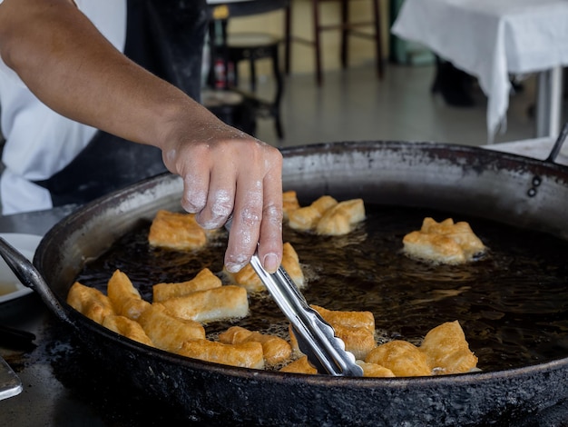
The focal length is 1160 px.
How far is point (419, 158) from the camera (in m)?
1.866
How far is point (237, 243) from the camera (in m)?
1.182
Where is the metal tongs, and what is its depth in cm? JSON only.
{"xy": [307, 323], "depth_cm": 120.6}
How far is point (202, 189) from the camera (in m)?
1.186
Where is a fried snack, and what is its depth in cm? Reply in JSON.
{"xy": [225, 352], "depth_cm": 131.7}
